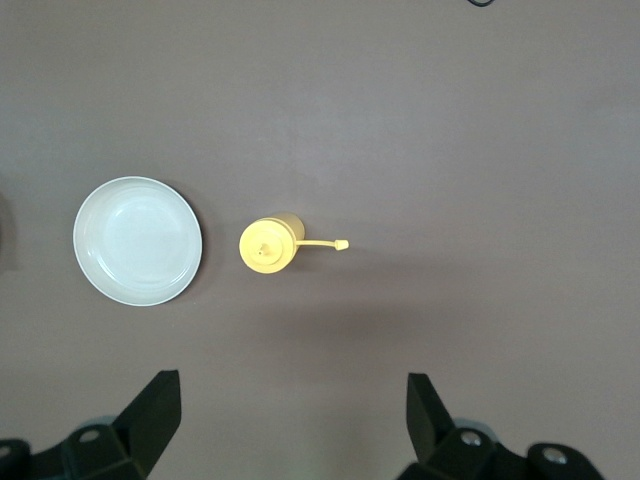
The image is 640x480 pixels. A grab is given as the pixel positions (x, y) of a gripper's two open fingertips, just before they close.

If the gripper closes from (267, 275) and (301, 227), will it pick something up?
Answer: Yes

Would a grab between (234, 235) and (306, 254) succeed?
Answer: Yes

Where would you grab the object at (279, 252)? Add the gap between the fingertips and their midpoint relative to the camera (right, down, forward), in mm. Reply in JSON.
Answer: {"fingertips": [[259, 275], [295, 218]], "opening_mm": 81, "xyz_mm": [-54, 6, 462]}

